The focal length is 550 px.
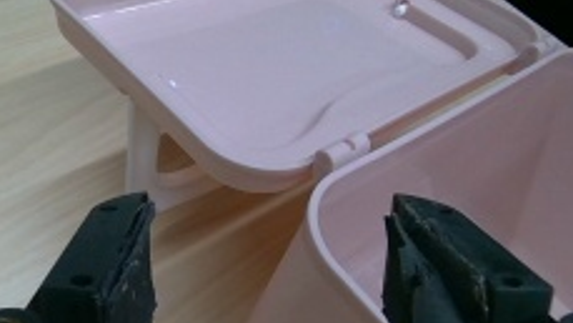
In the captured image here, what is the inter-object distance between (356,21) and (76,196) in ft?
0.619

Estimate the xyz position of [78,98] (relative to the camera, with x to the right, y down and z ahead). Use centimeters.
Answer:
(-13.3, -4.0, 33.9)

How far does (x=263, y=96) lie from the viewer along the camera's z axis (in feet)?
0.831

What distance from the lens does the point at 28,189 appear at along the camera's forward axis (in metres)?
0.284

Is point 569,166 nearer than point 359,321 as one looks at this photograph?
No

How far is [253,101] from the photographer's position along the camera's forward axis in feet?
0.817

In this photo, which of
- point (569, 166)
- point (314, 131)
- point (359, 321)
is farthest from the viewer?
point (569, 166)

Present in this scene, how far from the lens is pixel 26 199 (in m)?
0.280

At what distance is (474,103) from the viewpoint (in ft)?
0.799

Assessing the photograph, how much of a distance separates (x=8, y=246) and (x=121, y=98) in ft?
0.419

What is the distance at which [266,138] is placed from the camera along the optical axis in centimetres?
22.9

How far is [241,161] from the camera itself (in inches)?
7.63

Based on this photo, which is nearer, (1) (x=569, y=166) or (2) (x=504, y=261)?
(2) (x=504, y=261)

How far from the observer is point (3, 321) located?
2.57 inches

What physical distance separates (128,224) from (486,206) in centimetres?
28.4

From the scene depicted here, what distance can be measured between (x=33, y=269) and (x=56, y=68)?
15.1cm

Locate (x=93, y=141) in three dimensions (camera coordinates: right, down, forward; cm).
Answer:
(-11.7, -1.2, 32.0)
